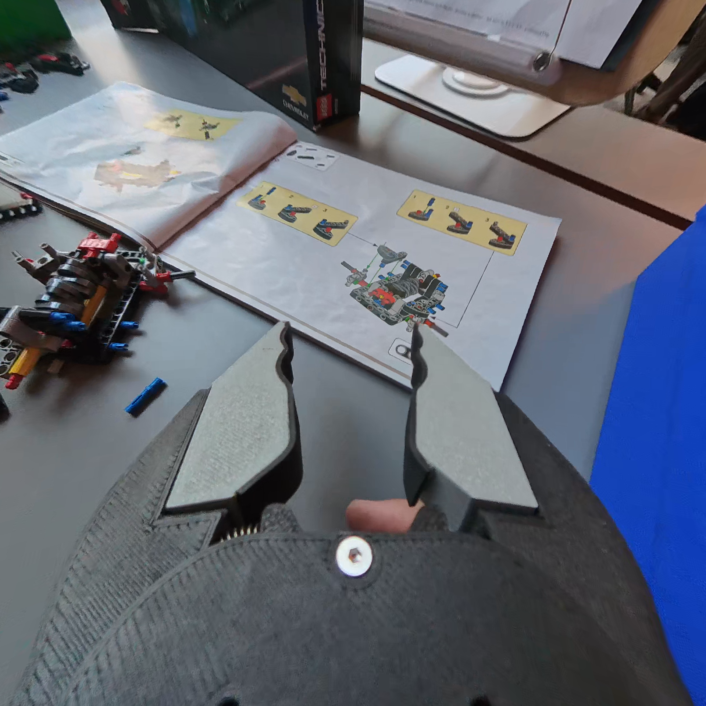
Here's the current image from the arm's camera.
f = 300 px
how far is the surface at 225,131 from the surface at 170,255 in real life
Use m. 0.159 m
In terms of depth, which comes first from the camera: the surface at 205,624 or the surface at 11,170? the surface at 205,624
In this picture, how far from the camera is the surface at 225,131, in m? 0.290 m
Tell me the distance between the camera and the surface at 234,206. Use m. 0.251 m
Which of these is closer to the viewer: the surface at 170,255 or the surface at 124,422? the surface at 124,422
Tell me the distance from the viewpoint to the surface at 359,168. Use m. 0.279 m
